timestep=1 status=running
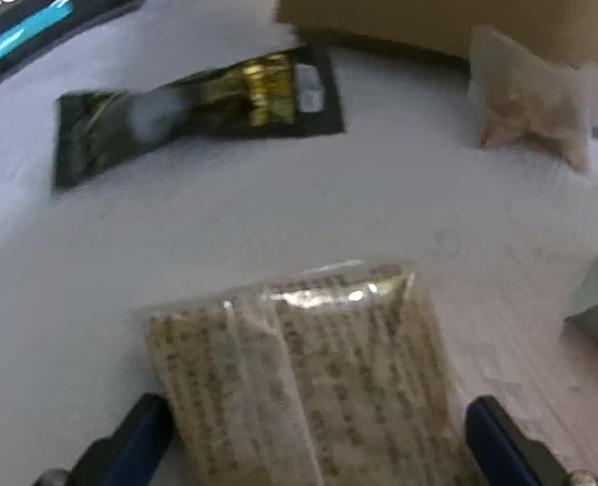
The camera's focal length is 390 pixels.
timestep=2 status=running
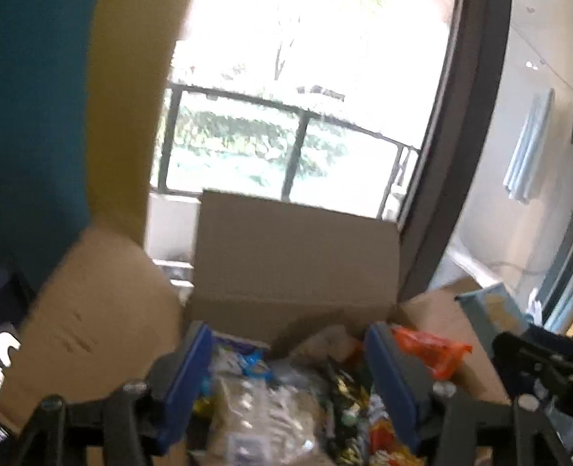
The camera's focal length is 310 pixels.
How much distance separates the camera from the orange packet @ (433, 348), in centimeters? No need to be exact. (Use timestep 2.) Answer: The depth is 28 centimetres.
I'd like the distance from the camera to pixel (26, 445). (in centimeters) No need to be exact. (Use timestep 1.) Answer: 10 centimetres, roughly.
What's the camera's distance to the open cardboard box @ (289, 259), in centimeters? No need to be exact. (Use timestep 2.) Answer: Around 35 centimetres.
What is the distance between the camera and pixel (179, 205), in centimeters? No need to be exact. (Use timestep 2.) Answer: About 164 centimetres.
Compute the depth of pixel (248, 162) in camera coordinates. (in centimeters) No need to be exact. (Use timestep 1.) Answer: Looks like 18 centimetres.
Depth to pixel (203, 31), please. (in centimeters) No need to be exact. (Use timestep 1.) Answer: I'd say 27 centimetres.
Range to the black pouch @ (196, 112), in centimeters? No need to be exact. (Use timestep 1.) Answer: I'd say 17 centimetres.
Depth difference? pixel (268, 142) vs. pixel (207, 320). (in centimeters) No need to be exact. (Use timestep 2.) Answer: Around 147 centimetres deeper.
